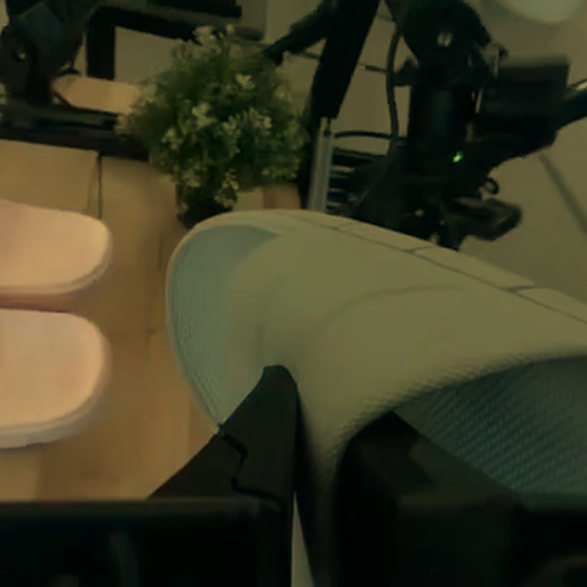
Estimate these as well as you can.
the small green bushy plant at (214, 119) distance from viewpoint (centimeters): 52.1
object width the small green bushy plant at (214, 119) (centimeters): 16.5
